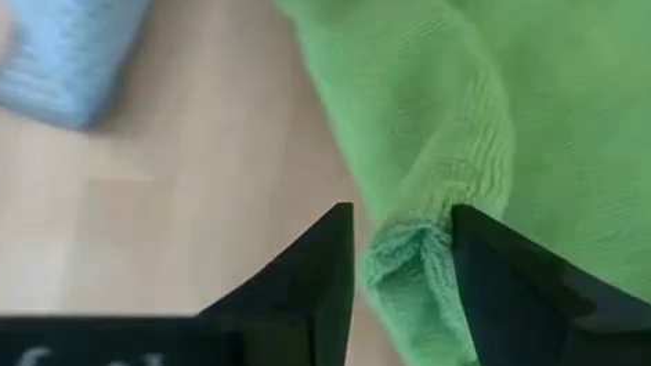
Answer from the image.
Cutting the print down the middle and keeping only the right piece, would you still have most of the green towel at pixel (x=539, y=78)?
Answer:
yes
To set a sponge in the opposite half of the image from the part of the green towel at pixel (x=539, y=78), should the robot put it in the right or left half?
Answer:
left
